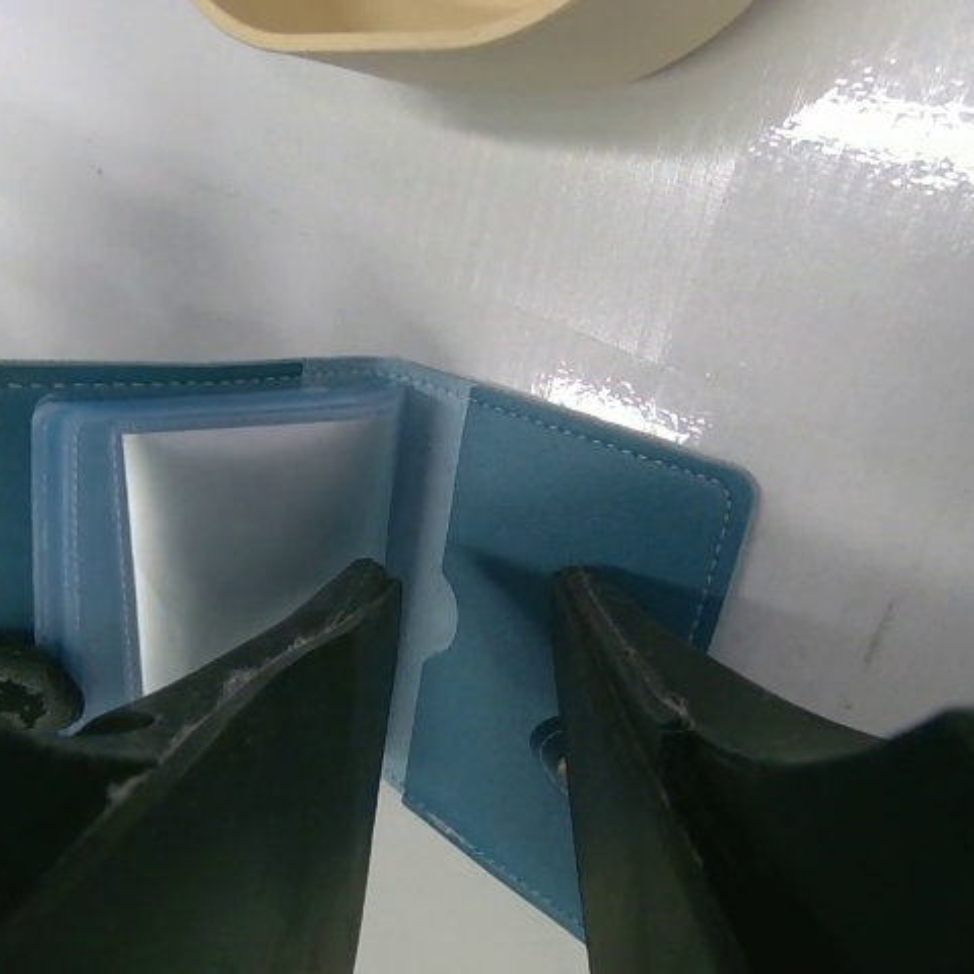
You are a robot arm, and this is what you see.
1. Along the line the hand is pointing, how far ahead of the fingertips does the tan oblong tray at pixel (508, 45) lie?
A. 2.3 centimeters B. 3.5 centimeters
A. 2.3 centimeters
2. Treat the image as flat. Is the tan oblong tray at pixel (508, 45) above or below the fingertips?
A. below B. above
B. above
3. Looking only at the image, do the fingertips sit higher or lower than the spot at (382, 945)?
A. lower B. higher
B. higher
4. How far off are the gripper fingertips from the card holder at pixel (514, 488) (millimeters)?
21 millimeters.
